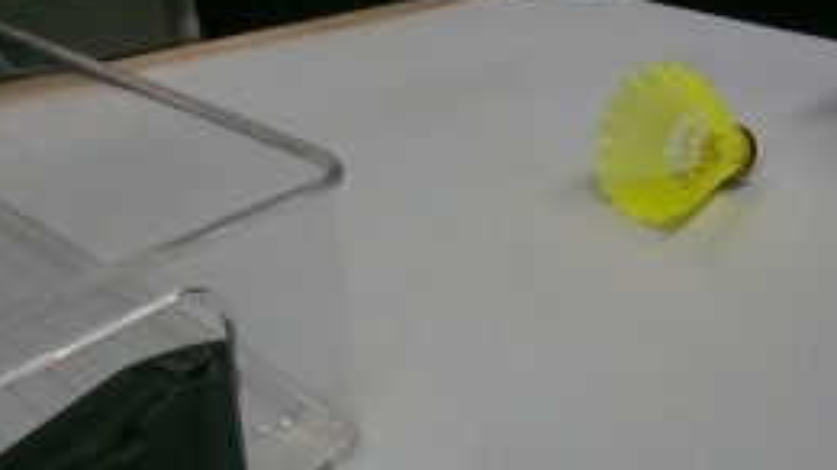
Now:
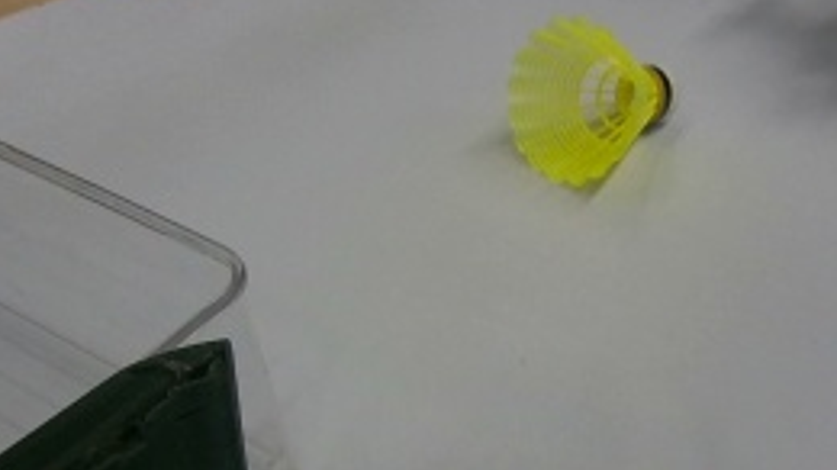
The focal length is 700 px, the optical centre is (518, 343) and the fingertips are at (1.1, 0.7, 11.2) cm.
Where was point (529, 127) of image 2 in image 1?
[615, 171]
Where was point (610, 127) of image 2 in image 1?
[693, 179]
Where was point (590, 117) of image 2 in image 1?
[675, 169]
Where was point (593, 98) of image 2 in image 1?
[679, 151]
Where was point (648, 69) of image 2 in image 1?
[736, 127]
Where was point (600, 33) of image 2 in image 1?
[691, 82]
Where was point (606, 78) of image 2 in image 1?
[693, 133]
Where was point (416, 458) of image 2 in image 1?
[479, 433]
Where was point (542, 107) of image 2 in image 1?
[628, 154]
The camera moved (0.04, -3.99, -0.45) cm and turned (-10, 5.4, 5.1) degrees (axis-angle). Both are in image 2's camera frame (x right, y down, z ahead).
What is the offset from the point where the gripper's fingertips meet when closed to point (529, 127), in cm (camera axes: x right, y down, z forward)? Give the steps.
Same point in image 1: (615, 171)
Lens distortion: small
Without the rotation = (615, 171) rotated by (10, -5.4, -5.1) degrees = (530, 31)
Shift in y = 31 - 127 = -96 px
Pixels from centre = 31 - 343 = -312 px
Depth = (focal length × move down - pixels from centre × move ahead) / shift = (700 × (-3.99) - (-312) × (-0.45)) / (-96) = (-2793 - 140.4) / (-96) = -2933.4 / (-96) = 30.6 cm
Right of the camera = (x - centre x) × depth / focal length = (529 - 518) × 30.6 / 700 = 0.5 cm
Down from the camera = (y - centre y) × depth / focal length = (127 - 343) × 30.6 / 700 = -9.4 cm
Offset = (right, down, depth) - fingertips = (0.5, -9.4, 30.6) - (1.1, 0.7, 11.2) = (-0.6, -10.1, 19.4) cm
Is that point where the fingertips would close? no
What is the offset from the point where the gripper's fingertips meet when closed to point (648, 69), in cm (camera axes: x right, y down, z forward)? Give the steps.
Same point in image 1: (736, 127)
Lens distortion: small
Without the rotation = (736, 127) rotated by (10, -5.4, -5.1) degrees = (652, -26)
Shift in y = -26 - 69 = -95 px
Pixels from centre = -26 - 343 = -369 px
Depth = (focal length × move down - pixels from centre × move ahead) / shift = (700 × (-3.99) - (-369) × (-0.45)) / (-95) = (-2793 - 166.05) / (-95) = -2959.05 / (-95) = 31.1 cm
Right of the camera = (x - centre x) × depth / focal length = (648 - 518) × 31.1 / 700 = 5.8 cm
Down from the camera = (y - centre y) × depth / focal length = (69 - 343) × 31.1 / 700 = -12.2 cm
Offset = (right, down, depth) - fingertips = (5.8, -12.2, 31.1) - (1.1, 0.7, 11.2) = (4.7, -12.9, 19.9) cm
Is that point where the fingertips would close? no
